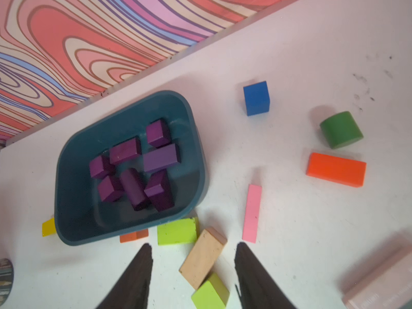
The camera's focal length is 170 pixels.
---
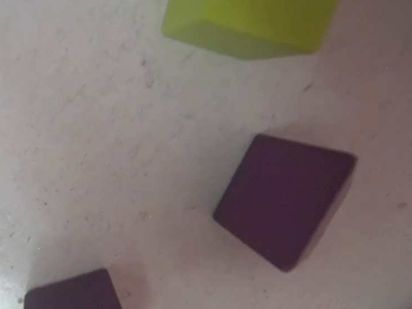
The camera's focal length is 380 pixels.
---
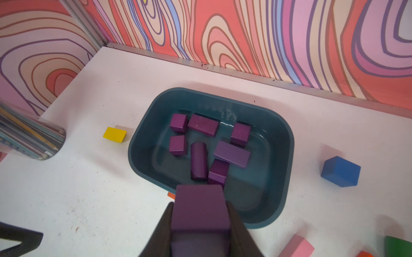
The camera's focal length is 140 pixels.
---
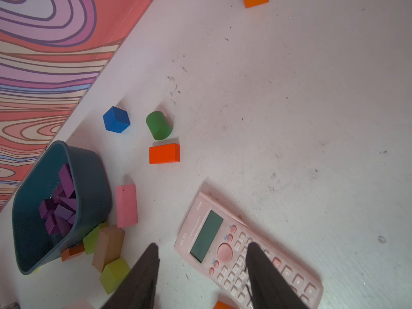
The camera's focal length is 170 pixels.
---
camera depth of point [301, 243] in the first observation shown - 21.3cm
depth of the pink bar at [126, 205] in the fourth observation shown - 27.6cm
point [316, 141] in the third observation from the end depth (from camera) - 14.7cm
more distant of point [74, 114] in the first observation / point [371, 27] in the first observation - point [74, 114] in the first observation
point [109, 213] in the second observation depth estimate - 12.3cm
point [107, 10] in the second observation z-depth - 11.2cm
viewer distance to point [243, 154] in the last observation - 22.3cm
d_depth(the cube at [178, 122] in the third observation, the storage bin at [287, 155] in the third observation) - 9.0cm
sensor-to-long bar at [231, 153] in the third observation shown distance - 26.3cm
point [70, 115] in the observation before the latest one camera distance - 39.0cm
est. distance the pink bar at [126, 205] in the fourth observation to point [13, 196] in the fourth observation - 56.8cm
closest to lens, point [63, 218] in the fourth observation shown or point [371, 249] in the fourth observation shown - point [371, 249] in the fourth observation shown
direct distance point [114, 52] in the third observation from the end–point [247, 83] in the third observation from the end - 4.3cm
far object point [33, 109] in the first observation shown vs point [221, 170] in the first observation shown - point [33, 109] in the first observation shown
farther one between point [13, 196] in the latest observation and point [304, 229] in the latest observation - point [13, 196] in the latest observation
